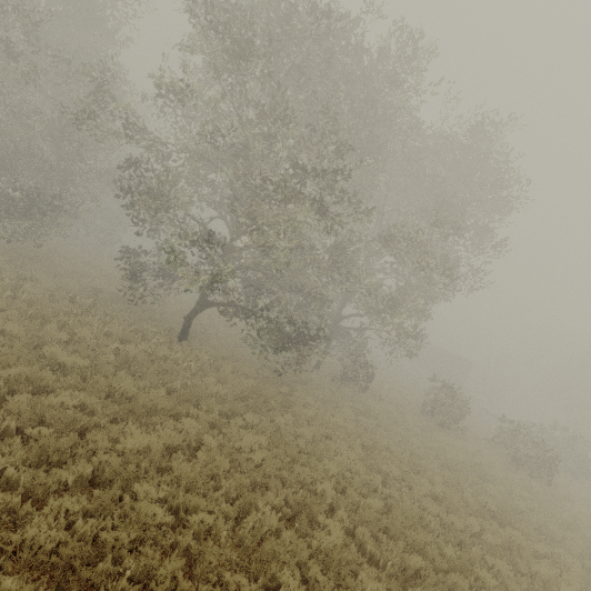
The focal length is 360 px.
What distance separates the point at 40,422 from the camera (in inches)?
285

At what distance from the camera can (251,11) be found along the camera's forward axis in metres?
11.8

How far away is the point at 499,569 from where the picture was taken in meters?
8.32

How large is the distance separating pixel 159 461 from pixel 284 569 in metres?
3.44

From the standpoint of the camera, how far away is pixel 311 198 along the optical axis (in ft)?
38.2

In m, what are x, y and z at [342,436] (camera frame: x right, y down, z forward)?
(1.81, 5.36, 13.23)

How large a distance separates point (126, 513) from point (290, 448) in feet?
16.0

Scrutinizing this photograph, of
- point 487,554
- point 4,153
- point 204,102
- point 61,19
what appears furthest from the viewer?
point 4,153

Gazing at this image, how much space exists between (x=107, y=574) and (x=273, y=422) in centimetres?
793

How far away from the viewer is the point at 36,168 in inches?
829

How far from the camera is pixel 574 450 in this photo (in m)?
25.2

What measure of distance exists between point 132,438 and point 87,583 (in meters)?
3.12

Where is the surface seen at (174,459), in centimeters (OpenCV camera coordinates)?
(-268, 368, 786)

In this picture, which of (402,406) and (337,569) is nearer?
(337,569)

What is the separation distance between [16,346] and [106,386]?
7.94ft

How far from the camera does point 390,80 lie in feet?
46.6

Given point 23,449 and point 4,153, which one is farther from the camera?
point 4,153

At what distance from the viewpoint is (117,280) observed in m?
25.4

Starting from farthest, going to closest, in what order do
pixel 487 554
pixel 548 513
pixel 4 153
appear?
1. pixel 4 153
2. pixel 548 513
3. pixel 487 554

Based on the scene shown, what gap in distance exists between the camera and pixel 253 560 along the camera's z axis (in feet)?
19.0

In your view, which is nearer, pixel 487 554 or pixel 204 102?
pixel 487 554

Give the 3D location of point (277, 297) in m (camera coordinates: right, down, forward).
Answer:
(-0.88, 0.13, 17.71)
